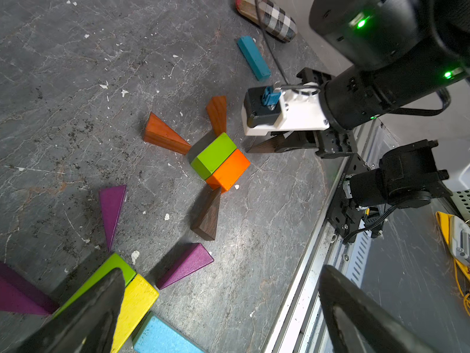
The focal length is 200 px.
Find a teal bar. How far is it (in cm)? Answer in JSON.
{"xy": [253, 58], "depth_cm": 39.1}
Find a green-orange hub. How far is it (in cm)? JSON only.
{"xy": [215, 154], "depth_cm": 26.8}
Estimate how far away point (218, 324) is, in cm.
23.4
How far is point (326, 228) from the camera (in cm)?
35.9
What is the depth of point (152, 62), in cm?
30.3
